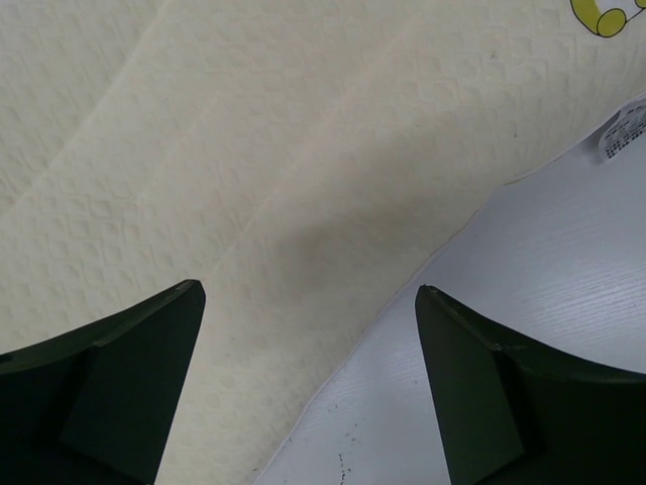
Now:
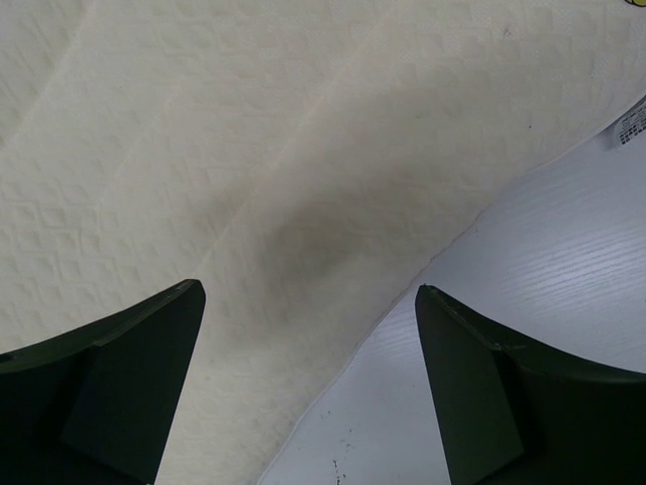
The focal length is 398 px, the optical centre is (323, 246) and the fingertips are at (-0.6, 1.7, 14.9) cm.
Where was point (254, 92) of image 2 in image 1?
[280, 104]
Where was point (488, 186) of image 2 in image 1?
[480, 187]
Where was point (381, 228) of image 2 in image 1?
[385, 221]
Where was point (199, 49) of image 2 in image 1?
[234, 68]
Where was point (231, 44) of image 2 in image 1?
[262, 65]
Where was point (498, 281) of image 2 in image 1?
[494, 283]
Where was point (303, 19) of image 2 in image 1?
[323, 45]
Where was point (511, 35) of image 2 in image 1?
[497, 59]
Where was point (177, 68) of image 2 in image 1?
[214, 84]
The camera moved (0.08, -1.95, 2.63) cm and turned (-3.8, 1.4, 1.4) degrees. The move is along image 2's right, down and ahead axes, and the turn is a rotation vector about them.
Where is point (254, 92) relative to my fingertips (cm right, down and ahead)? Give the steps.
Same point in image 1: (280, 104)
Lens distortion: small
Without the rotation = (280, 104) rotated by (3.8, -1.4, -1.4) degrees = (265, 74)
Disparity in y = 74 - 92 = -18 px
Pixels from centre = 74 - 246 = -172 px
Depth = (focal length * move down - pixels from centre * move ahead) / disparity = (398 * (-1.95) - (-172) * 2.63) / (-18) = (-776.1 - (-452.36)) / (-18) = -323.74 / (-18) = 18.0 cm
Right of the camera = (x - centre x) * depth / focal length = (254 - 323) * 18.0 / 398 = -3.1 cm
Down from the camera = (y - centre y) * depth / focal length = (92 - 246) * 18.0 / 398 = -7.0 cm
From the fingertips = (right, down, depth) - fingertips = (-3.1, -7.0, 18.0) - (-0.6, 1.7, 14.9) = (-2.5, -8.7, 3.1) cm
Would closing now pinch that exact spot? no
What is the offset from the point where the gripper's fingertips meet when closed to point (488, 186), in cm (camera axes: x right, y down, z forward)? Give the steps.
Same point in image 1: (480, 187)
Lens distortion: small
Without the rotation = (480, 187) rotated by (3.8, -1.4, -1.4) degrees = (469, 157)
Disparity in y = 157 - 186 = -29 px
Pixels from centre = 157 - 246 = -89 px
Depth = (focal length * move down - pixels from centre * move ahead) / disparity = (398 * (-1.95) - (-89) * 2.63) / (-29) = (-776.1 - (-234.07)) / (-29) = -542.03 / (-29) = 18.7 cm
Right of the camera = (x - centre x) * depth / focal length = (488 - 323) * 18.7 / 398 = 7.8 cm
Down from the camera = (y - centre y) * depth / focal length = (186 - 246) * 18.7 / 398 = -2.8 cm
From the fingertips = (right, down, depth) - fingertips = (7.8, -2.8, 18.7) - (-0.6, 1.7, 14.9) = (8.4, -4.5, 3.8) cm
Would closing now pinch that exact spot? no
